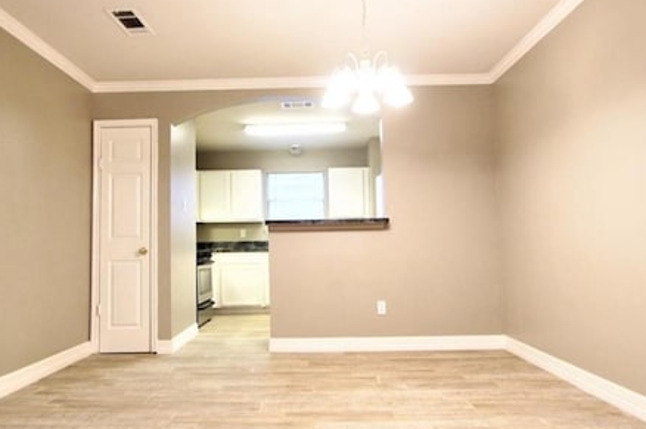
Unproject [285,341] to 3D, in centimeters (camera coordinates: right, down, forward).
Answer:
(-33, 109, 385)

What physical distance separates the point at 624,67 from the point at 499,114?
1536 millimetres

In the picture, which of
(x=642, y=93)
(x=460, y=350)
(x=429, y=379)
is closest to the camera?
(x=642, y=93)

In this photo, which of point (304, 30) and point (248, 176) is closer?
point (304, 30)

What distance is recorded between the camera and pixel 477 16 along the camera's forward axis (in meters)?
2.98

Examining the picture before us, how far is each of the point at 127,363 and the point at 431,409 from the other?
2.36 m

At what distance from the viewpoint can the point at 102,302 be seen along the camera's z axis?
12.5 ft

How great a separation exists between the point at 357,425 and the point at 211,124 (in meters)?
4.27

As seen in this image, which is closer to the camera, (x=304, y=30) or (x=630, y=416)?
(x=630, y=416)

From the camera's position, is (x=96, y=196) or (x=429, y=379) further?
(x=96, y=196)

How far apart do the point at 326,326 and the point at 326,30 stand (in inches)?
93.6

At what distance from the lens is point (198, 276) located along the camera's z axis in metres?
5.46

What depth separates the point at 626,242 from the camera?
242 centimetres

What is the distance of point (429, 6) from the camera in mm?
2813

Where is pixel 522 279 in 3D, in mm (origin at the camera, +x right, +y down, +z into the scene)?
(1550, 504, 3584)

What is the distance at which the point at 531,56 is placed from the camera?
3.33 m

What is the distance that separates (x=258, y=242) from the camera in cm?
668

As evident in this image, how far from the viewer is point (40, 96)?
3165mm

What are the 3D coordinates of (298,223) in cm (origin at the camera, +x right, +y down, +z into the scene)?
(-22, 8, 391)

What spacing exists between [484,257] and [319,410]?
7.09 ft

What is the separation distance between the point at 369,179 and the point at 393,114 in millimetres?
2808

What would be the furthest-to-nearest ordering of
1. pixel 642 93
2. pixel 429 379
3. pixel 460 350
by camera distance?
pixel 460 350, pixel 429 379, pixel 642 93

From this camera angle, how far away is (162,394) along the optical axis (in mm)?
2753
